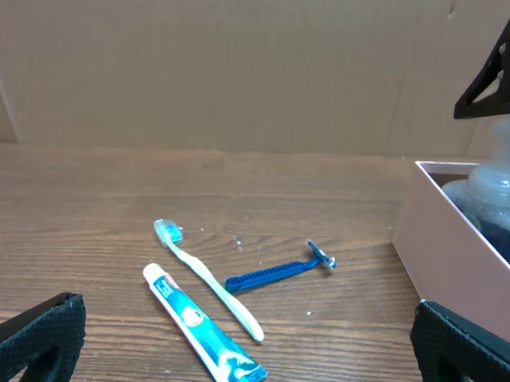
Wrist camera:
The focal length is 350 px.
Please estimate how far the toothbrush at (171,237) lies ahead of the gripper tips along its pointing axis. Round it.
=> 25cm from the fingertips.
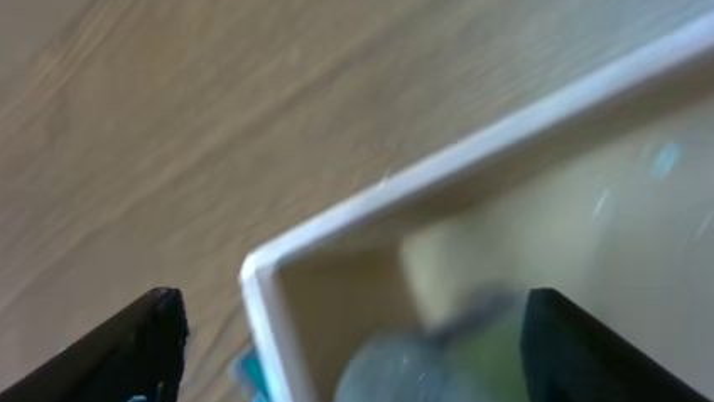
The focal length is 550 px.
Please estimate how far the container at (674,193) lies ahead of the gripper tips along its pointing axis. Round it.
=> 10cm from the fingertips.
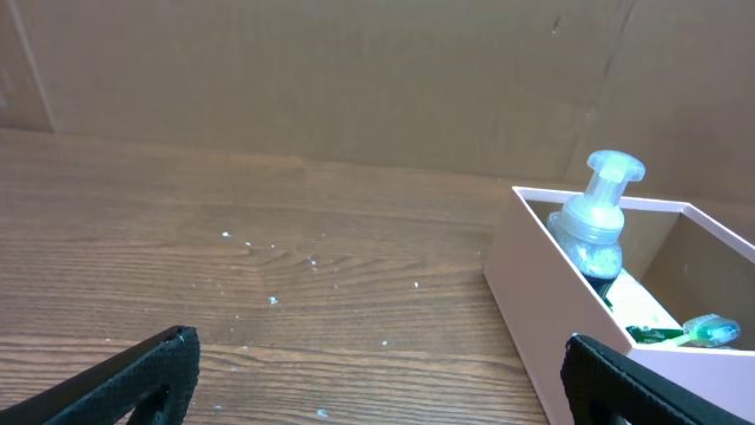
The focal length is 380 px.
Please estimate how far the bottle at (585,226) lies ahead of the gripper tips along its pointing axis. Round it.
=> 17cm from the fingertips.
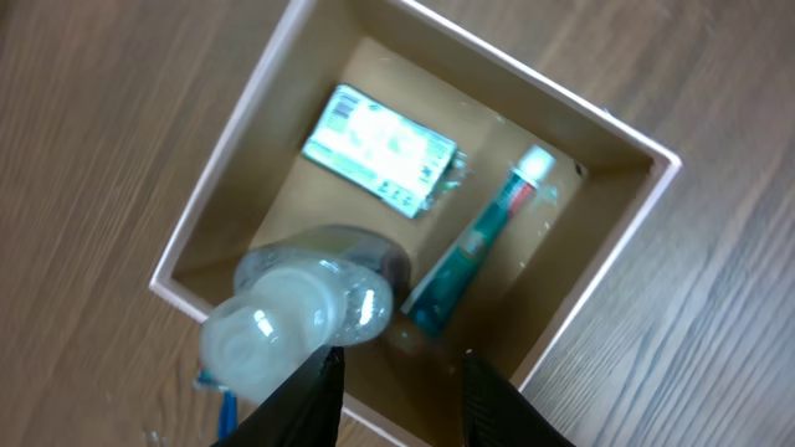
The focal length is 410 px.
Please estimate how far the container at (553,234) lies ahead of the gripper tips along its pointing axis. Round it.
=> 17cm from the fingertips.
